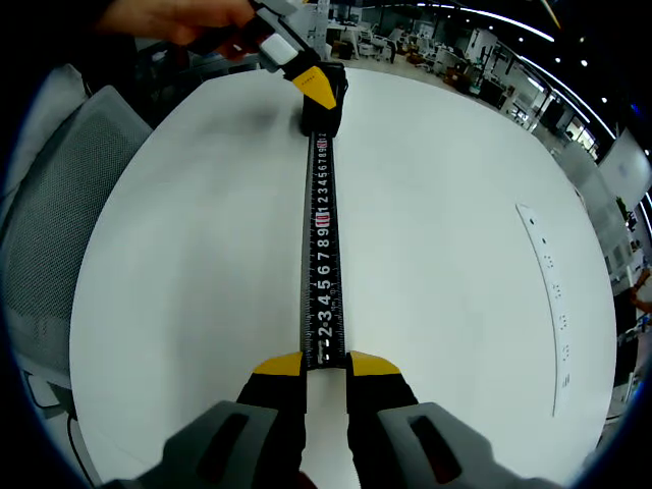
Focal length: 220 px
Any idea how wide the tape measure is (cm)? Answer in a sentence. -> My estimate is 2.3 centimeters.
From this vantage point, how far off is the tape measure (cm)? Tell me briefly. -> 12.1 centimeters.
